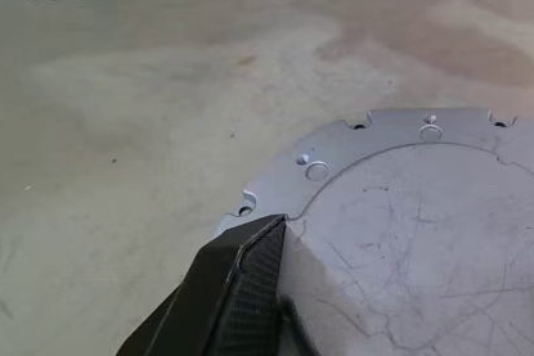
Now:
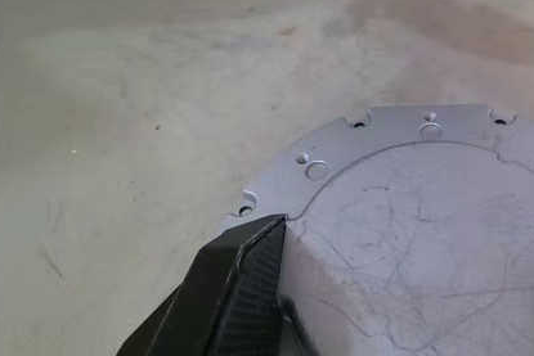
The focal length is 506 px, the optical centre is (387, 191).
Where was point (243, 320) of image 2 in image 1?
on the gripper
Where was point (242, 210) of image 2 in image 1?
on the gripper
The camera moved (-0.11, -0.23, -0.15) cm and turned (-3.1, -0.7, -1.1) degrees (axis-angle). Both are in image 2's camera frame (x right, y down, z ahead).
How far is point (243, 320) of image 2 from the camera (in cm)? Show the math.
In image 1: it moves with the camera, so can't triangulate
Depth ≈ 7.0 cm
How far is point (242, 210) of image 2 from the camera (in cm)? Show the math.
In image 1: it moves with the camera, so can't triangulate
Depth ≈ 10.6 cm
